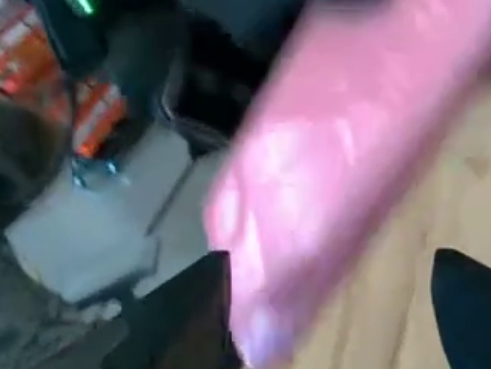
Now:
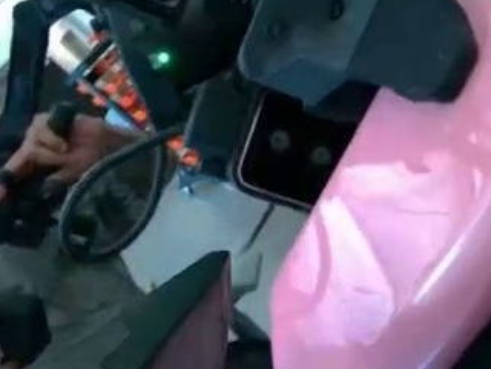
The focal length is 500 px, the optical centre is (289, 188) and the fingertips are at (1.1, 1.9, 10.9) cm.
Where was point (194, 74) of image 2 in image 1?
[118, 8]
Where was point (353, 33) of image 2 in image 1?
out of view
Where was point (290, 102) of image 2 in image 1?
[217, 39]
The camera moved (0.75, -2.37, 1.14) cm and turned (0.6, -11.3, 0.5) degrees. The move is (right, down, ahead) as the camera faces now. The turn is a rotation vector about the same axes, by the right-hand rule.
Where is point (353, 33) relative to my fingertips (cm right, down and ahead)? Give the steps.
Same point in image 1: out of view, so can't triangulate
Depth by eye ≈ 11.2 cm
Right of the camera = (x - centre x) * depth / focal length = (353 - 289) * 11.2 / 500 = 1.4 cm
Down from the camera = (y - centre y) * depth / focal length = (33 - 188) * 11.2 / 500 = -3.5 cm
From the fingertips = (right, down, depth) - fingertips = (1.4, -3.5, 11.2) - (1.1, 1.9, 10.9) = (0.3, -5.4, 0.3) cm
Would the fingertips close on that exact spot? no
